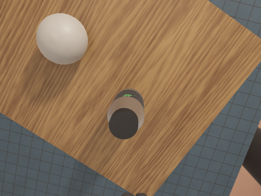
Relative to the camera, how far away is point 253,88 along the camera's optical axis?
294 mm

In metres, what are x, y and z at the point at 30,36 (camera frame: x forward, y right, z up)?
(0.295, -0.144, 0.088)

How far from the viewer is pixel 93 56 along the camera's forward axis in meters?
0.296

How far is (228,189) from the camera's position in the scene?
1.083 feet

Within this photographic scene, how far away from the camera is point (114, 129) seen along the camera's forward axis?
209mm

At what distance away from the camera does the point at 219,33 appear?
281mm

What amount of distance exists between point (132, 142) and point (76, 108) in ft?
0.331

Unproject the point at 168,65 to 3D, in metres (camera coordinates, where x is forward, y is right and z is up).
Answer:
(0.293, 0.055, 0.047)

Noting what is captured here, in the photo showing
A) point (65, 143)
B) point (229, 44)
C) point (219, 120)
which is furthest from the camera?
point (65, 143)

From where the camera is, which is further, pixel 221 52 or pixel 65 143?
pixel 65 143

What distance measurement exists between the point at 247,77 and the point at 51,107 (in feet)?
0.957

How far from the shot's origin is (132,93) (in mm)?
264

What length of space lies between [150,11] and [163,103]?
0.130 meters

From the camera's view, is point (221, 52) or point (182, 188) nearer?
point (221, 52)

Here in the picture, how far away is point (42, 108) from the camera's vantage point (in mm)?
317

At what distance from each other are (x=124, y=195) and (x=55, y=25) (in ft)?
0.684

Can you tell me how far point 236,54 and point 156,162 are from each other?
199 mm

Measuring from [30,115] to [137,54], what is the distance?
0.624ft

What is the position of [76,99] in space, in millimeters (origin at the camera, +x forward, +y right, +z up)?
(311, -82, -2)

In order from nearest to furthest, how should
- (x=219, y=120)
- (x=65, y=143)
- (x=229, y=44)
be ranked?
1. (x=229, y=44)
2. (x=219, y=120)
3. (x=65, y=143)

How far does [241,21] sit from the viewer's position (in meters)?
0.277

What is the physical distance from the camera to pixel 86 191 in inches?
13.55
